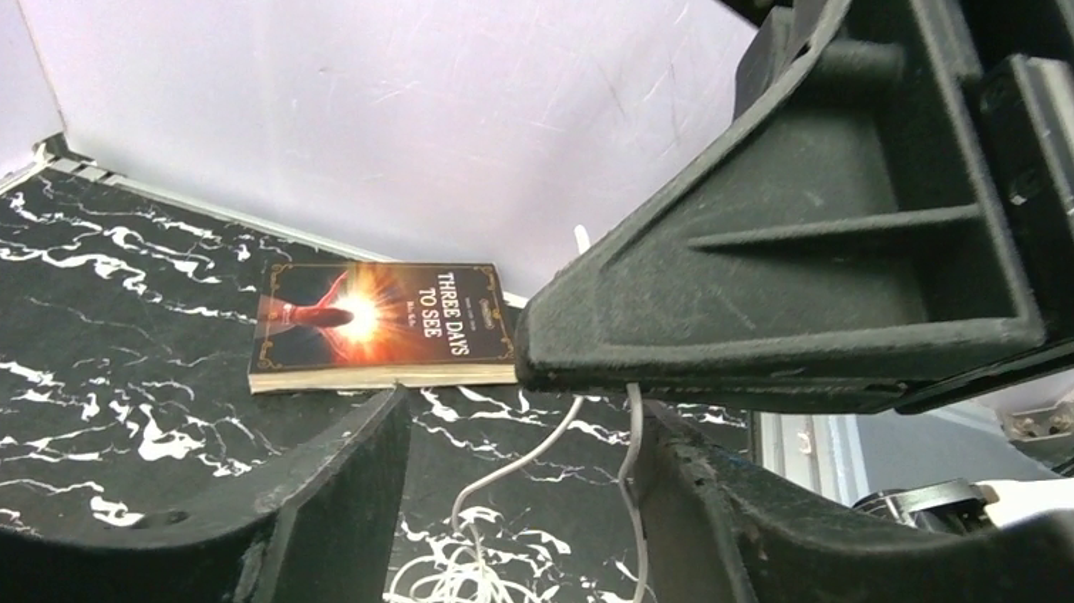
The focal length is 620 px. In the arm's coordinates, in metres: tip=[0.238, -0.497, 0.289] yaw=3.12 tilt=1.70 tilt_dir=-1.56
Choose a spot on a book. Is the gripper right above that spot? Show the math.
Book: pixel (366, 323)
Going straight down, the gripper lands: below the image
Error right in the image ≈ -0.086 m
Error up in the image ≈ 0.282 m
Image right, in the arm's axes = (cos(yaw), sin(yaw)) = (cos(3.12), sin(3.12)) = (-1.000, 0.022)
Image up, in the arm's axes = (-sin(yaw), cos(yaw)) = (-0.022, -1.000)
Move = error right * image right + error up * image up = -0.086 * (-1.000, 0.022) + 0.282 * (-0.022, -1.000) = (0.080, -0.284) m
Goal = tip + move = (0.238, -0.497) + (0.080, -0.284) = (0.318, -0.781) m
Length of the move = sqrt(0.080^2 + (-0.284)^2) = 0.295 m
Lined up (within 0.02 m)? 0.295 >= 0.02, so no
